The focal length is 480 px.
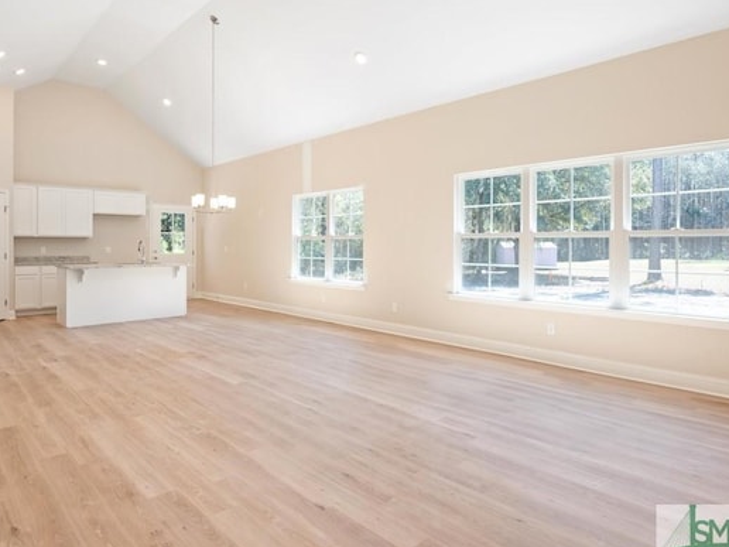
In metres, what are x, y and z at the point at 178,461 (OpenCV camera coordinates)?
(-1.01, 1.02, 2.58)

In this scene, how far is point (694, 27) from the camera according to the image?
3.89 metres

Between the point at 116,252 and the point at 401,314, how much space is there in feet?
20.1

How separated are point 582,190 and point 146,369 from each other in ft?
15.0

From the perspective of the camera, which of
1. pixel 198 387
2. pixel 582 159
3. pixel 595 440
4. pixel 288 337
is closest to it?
pixel 595 440

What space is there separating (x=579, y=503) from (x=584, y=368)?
2.68m

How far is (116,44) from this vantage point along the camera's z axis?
272 inches

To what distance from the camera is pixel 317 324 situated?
7.17 metres

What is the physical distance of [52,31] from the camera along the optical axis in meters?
5.52

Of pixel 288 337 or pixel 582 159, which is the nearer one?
pixel 582 159

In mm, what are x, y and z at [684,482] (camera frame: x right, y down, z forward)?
(1597, 1044, 2463)

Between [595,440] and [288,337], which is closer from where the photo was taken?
[595,440]

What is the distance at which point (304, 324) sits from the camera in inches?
282

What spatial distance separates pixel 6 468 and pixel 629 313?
473 cm

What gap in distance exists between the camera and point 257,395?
375 centimetres

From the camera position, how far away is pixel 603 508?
221cm

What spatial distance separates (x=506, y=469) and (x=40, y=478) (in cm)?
237

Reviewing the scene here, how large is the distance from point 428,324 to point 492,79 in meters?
2.92

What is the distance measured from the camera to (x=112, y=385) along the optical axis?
396 centimetres

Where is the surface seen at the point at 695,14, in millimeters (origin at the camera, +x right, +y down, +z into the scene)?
(2588, -2025, 3784)

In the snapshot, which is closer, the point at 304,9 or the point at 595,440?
the point at 595,440

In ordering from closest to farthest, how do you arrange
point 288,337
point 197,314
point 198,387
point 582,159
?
point 198,387, point 582,159, point 288,337, point 197,314

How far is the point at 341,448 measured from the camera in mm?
2797
